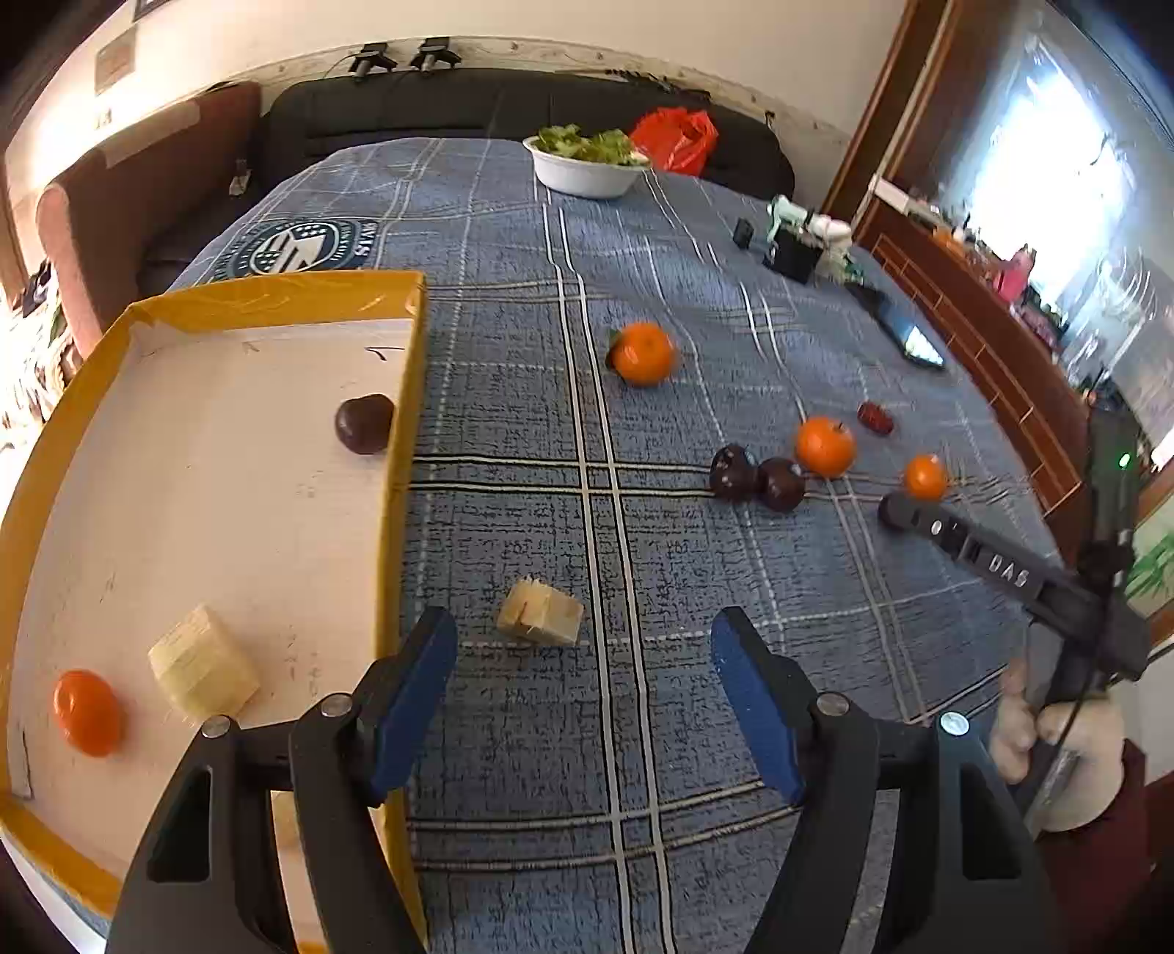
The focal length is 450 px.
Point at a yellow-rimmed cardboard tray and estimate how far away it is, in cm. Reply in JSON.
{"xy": [202, 422], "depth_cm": 17.8}
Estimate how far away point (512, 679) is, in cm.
15.5
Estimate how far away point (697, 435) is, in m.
0.248
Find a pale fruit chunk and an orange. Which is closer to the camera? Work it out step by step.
Pale fruit chunk: pixel (540, 614), depth ≈ 14.7 cm
Orange: pixel (825, 445), depth ≈ 23.6 cm
Compare the depths: 14.7 < 23.6
Closer: pale fruit chunk
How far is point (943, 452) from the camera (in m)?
0.288
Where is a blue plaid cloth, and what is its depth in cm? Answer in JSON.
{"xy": [593, 803], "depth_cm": 13.3}
